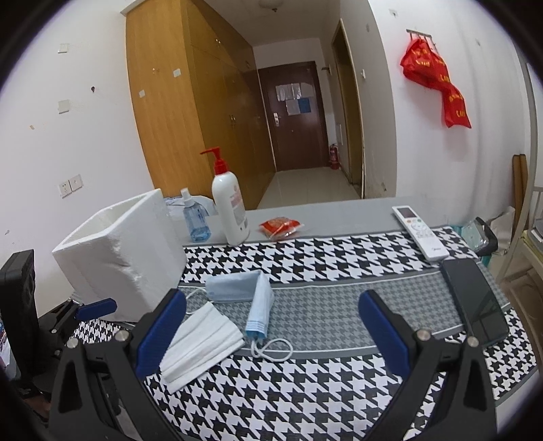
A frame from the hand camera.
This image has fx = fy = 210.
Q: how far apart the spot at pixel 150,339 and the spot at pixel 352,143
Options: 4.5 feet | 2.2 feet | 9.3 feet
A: 9.3 feet
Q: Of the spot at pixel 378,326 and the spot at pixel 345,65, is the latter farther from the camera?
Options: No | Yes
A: Yes
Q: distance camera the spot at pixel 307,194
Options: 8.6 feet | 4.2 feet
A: 8.6 feet
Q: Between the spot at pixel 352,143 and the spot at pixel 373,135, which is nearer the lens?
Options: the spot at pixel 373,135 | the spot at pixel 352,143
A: the spot at pixel 373,135
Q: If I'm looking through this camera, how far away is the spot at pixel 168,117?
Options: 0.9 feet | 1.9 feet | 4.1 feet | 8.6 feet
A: 4.1 feet
